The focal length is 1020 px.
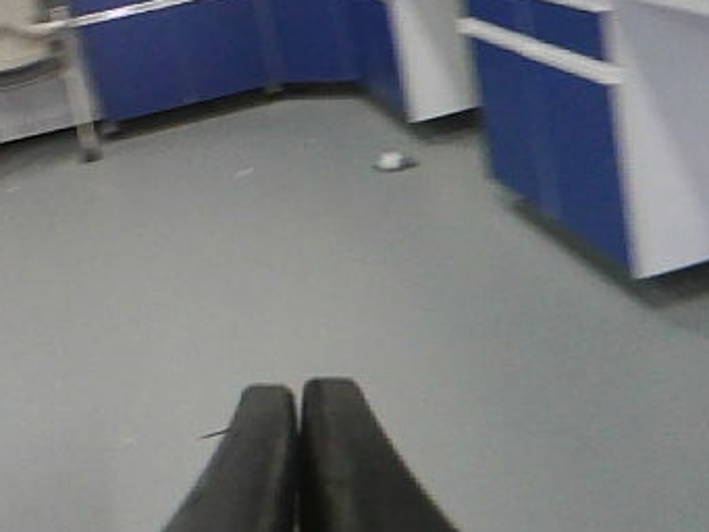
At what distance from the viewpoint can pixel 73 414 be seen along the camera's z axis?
211.7 cm

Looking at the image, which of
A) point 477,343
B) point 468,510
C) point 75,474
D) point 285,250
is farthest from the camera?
point 285,250

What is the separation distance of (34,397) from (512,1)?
1.372m

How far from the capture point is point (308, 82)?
4.041 metres

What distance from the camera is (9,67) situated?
12.039ft

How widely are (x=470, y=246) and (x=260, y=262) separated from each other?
1.848ft

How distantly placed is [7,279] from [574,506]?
1.890 metres

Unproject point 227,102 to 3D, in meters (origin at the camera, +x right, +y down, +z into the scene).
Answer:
(-0.533, -0.688, 4.242)

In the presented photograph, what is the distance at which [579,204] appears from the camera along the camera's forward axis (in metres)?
2.296

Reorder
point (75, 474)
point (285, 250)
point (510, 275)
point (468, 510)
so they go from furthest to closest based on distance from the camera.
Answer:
1. point (285, 250)
2. point (510, 275)
3. point (75, 474)
4. point (468, 510)

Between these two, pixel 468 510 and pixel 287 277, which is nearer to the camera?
pixel 468 510

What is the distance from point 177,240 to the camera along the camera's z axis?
2.991m

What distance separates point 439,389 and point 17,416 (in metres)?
0.897

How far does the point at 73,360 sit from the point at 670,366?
4.288 feet

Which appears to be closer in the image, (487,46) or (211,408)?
(211,408)

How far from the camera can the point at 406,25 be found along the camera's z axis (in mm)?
3148

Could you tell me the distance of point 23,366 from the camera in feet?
7.802

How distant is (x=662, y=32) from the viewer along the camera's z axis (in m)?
1.910

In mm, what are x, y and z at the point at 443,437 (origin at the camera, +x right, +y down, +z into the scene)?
(162, 312, 1895)

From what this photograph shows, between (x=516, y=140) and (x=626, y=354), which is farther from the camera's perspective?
(x=516, y=140)

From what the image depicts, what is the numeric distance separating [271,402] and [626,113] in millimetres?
1971

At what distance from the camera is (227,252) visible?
2832 millimetres

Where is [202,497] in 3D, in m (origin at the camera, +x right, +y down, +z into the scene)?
(-0.014, 0.021, 0.093)
